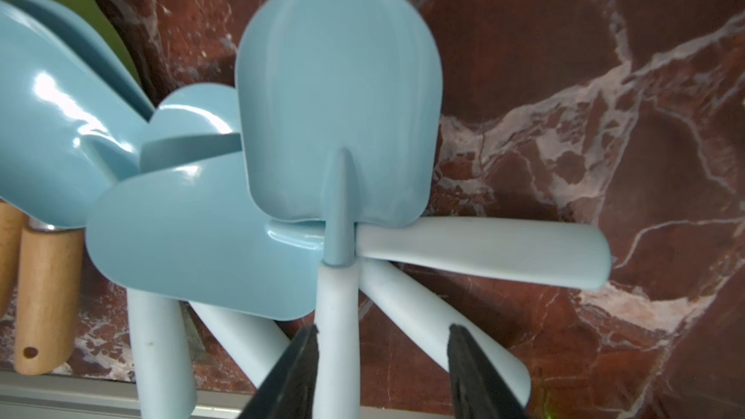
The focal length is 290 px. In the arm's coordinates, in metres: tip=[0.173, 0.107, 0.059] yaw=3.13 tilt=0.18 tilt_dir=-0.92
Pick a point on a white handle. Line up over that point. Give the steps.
White handle: pixel (423, 316)
Spot straight below the gripper: (393, 267)
Offset right in the image ≈ 0.014 m
Offset up in the image ≈ -0.020 m
Image right, in the arm's axes = (cos(yaw), sin(yaw)) = (cos(3.13), sin(3.13)) = (-1.000, 0.012)
Image up, in the arm's axes = (-sin(yaw), cos(yaw)) = (-0.012, -1.000)
Move = offset right × image right + offset up × image up = 0.014 × (-1.000, 0.012) + (-0.020) × (-0.012, -1.000) = (-0.014, 0.020) m
Goal = tip + move = (0.173, 0.107) + (-0.014, 0.020) = (0.159, 0.127) m
Distance to move = √((-0.014)² + 0.020²) = 0.024 m
Already lined up (within 0.02 m)? 0.024 ≥ 0.02, so no
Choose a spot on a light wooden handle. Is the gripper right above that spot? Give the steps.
Light wooden handle: pixel (51, 251)
Spot straight below the gripper: (393, 267)
Offset right in the image ≈ -0.174 m
Offset up in the image ≈ -0.006 m (measured in the arm's xy plane; from this camera angle, the point appears above the landing spot)
Image right, in the arm's axes = (cos(yaw), sin(yaw)) = (cos(3.13), sin(3.13)) = (-1.000, 0.012)
Image up, in the arm's axes = (-sin(yaw), cos(yaw)) = (-0.012, -1.000)
Move = offset right × image right + offset up × image up = -0.174 × (-1.000, 0.012) + (-0.006) × (-0.012, -1.000) = (0.174, 0.004) m
Goal = tip + move = (0.173, 0.107) + (0.174, 0.004) = (0.347, 0.111) m
Distance to move = √(0.174² + 0.004²) = 0.174 m
Lined up (within 0.02 m)? 0.174 ≥ 0.02, so no
